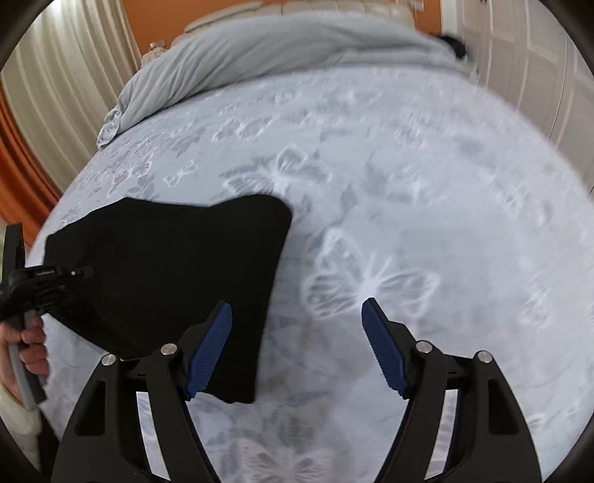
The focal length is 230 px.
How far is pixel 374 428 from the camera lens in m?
0.114

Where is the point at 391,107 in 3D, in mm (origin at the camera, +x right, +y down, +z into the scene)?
(195, -273, 378)

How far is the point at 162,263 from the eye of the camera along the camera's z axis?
0.697ft

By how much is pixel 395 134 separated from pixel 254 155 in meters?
0.226

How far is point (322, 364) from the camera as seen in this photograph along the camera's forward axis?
0.496 feet

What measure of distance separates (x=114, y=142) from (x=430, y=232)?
1102 millimetres

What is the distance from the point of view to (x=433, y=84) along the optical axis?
483 mm

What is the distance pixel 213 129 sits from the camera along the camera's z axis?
0.433 m

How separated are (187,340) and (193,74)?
0.911 meters

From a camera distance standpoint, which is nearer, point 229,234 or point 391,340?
point 391,340

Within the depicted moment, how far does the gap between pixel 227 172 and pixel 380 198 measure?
213 mm

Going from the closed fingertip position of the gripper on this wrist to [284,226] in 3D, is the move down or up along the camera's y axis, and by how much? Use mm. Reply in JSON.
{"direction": "up", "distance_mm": 52}

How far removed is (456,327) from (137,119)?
3.721ft

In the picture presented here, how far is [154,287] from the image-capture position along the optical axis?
0.196 metres

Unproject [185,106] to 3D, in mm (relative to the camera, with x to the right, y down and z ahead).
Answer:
(-409, -500, 667)

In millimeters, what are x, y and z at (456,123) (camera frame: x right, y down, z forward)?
(316, -231, 323)

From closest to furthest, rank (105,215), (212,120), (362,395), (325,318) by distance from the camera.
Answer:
(362,395) < (325,318) < (105,215) < (212,120)

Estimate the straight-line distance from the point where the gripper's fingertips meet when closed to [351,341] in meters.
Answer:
0.063

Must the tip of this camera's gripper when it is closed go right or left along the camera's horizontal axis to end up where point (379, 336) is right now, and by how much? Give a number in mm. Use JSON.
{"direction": "right", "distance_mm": 36}

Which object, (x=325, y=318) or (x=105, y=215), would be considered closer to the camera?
(x=325, y=318)

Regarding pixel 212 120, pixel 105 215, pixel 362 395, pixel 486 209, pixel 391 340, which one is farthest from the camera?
pixel 212 120

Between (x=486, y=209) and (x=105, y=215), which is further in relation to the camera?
(x=105, y=215)

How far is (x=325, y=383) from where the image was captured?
0.142 metres

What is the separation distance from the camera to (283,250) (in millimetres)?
216

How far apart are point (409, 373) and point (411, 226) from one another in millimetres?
174

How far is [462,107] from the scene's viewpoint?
373 mm

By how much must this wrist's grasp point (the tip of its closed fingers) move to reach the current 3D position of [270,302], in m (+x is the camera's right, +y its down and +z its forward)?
(-0.022, 0.015, 0.058)
